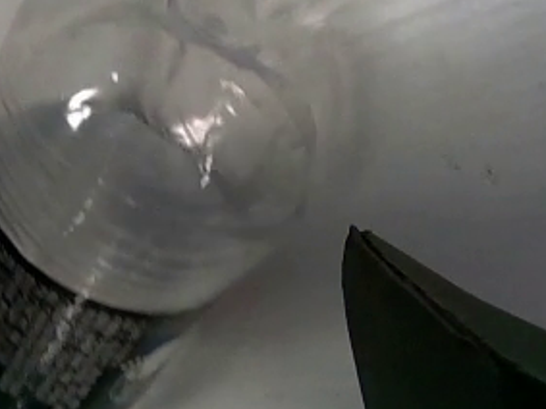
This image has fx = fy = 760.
distance from camera to the surface at (386,99)? Roughly is fine.

15 cm

What's the camera depth reading for the surface at (39,18)? Roughly is fine.

12 cm

Compared with the surface at (340,408), is the surface at (218,87) closer to the camera? Yes or no?

yes

